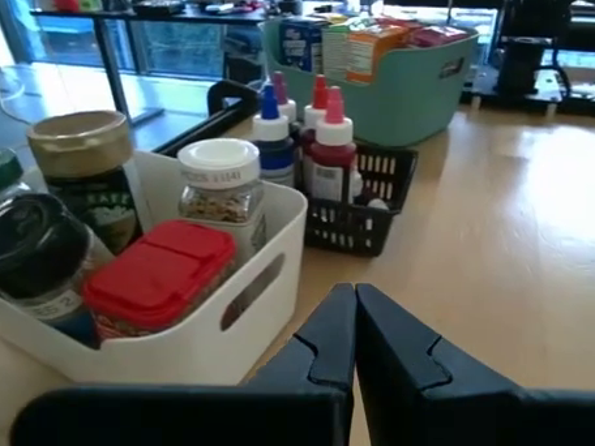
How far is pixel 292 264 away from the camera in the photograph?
0.255 metres

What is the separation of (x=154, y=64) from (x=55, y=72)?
871 mm

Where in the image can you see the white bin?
(269, 271)

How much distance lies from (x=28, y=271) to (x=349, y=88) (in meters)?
0.410

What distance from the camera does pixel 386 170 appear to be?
0.396 metres

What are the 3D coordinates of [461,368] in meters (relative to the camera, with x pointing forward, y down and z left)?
(0.063, 0.022, -0.025)

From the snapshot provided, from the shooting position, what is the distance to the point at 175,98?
3321 millimetres

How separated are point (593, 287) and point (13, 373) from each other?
1.257ft

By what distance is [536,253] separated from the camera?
326mm

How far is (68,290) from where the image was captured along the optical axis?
198 mm

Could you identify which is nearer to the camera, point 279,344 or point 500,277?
point 279,344

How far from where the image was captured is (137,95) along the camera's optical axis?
3403 mm

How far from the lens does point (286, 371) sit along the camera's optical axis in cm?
6.2

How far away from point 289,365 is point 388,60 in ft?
1.510

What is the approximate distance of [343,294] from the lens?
0.318ft

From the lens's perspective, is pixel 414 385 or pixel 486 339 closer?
pixel 414 385

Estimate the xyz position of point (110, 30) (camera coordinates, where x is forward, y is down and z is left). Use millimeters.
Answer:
(2724, -1225, 1190)

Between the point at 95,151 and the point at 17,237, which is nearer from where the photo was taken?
the point at 17,237
